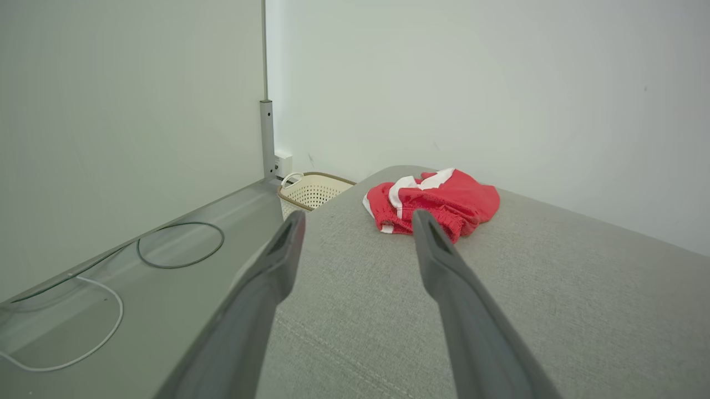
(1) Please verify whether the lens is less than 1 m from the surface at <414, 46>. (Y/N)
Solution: Y
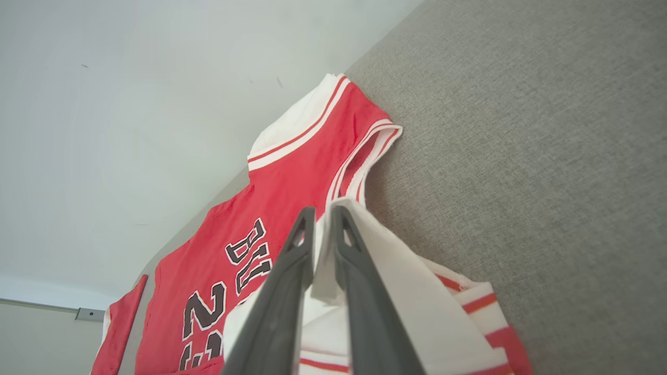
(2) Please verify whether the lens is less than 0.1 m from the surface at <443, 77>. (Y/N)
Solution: N
